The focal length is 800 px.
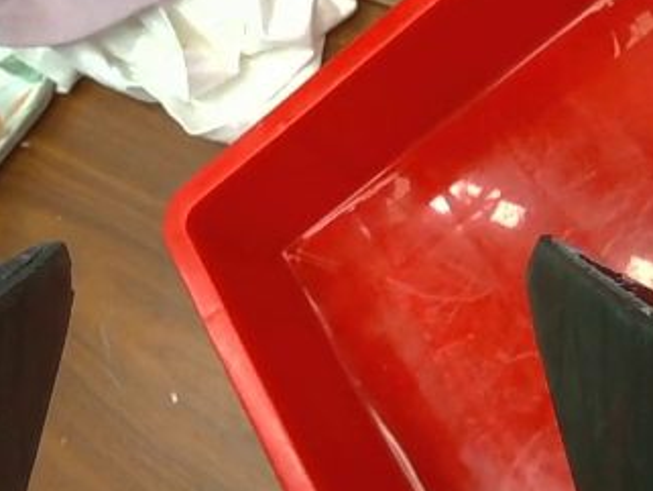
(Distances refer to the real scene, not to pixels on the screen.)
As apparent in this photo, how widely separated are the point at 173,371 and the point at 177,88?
15.4 cm

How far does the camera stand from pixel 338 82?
327mm

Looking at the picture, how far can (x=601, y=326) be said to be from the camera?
11.6cm

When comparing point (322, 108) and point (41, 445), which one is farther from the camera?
point (41, 445)

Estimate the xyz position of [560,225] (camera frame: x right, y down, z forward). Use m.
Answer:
(0.101, -0.009, 0.349)

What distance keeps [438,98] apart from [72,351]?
0.256 m

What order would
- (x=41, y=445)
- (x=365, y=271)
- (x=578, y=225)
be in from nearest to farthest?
(x=578, y=225) < (x=365, y=271) < (x=41, y=445)

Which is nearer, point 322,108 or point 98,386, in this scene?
point 322,108

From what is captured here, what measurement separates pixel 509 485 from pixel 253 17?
0.252 m

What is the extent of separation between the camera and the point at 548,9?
1.144 ft

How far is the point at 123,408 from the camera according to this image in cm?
44.1

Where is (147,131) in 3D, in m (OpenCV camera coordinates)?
(-0.108, -0.069, 0.476)

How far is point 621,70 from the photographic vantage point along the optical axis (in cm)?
34.9

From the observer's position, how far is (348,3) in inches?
16.26

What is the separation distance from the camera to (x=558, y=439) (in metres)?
0.333

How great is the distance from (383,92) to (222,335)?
0.123 metres

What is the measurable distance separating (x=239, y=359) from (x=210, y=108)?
6.64 inches

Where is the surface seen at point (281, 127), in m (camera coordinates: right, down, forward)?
(-0.019, -0.050, 0.336)

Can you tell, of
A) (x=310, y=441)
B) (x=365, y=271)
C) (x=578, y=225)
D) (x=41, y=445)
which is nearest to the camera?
(x=310, y=441)

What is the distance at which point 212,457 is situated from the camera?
1.344 feet

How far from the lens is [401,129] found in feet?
1.218

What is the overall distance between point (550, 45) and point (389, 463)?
201mm

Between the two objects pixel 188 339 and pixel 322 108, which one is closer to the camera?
pixel 322 108
